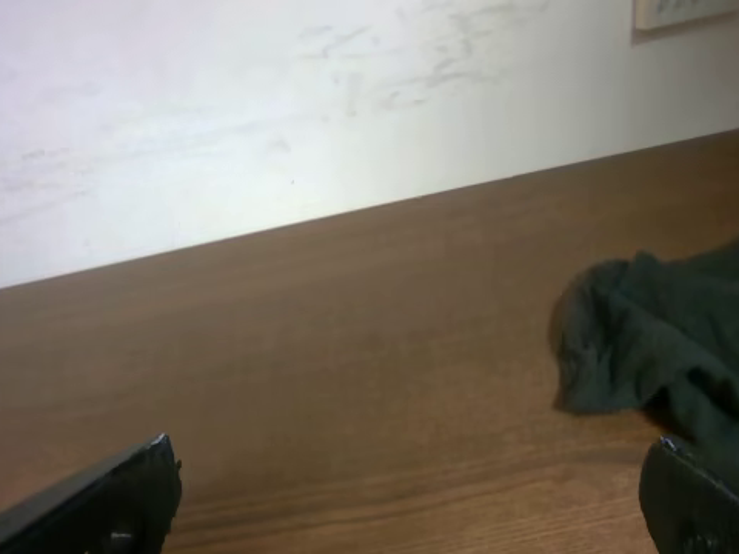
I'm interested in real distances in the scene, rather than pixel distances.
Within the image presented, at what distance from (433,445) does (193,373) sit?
21.9 centimetres

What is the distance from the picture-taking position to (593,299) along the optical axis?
1.199 ft

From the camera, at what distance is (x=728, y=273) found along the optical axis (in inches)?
14.36

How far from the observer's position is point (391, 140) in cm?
58.8

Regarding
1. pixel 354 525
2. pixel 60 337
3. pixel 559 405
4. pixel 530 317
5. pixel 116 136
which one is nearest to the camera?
pixel 354 525

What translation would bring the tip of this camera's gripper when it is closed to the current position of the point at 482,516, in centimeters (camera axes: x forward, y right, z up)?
(16.3, 5.2, -9.1)

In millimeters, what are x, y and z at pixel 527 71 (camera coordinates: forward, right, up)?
(554, 180, 235)

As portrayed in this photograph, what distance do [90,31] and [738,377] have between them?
636 millimetres

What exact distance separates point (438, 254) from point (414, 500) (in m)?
0.27

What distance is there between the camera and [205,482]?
0.32 m

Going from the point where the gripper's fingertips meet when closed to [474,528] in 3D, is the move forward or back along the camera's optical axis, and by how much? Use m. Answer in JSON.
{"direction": "forward", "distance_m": 0.159}

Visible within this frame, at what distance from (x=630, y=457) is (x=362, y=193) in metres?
0.44

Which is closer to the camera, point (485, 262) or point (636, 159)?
point (485, 262)

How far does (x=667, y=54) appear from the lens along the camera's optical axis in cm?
54.9

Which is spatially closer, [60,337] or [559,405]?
[559,405]

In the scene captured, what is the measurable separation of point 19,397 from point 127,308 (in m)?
0.13

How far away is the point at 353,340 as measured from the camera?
410mm

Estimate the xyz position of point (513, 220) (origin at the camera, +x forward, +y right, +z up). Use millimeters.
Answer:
(521, 154, 60)

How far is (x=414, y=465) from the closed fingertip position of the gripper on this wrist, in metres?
0.22

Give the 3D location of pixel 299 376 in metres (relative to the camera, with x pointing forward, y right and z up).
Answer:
(0.388, -0.053, -0.076)

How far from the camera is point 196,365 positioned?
0.43 m

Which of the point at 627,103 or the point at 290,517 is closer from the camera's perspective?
the point at 290,517

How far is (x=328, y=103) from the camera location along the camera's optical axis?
56.5 centimetres

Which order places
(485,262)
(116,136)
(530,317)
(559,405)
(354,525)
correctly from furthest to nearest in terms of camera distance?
(116,136)
(485,262)
(530,317)
(559,405)
(354,525)

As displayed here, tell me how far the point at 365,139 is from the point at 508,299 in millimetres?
280

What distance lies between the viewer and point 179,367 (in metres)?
0.43

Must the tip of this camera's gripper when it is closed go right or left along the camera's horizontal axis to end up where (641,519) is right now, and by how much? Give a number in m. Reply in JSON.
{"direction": "right", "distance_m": 0.127}
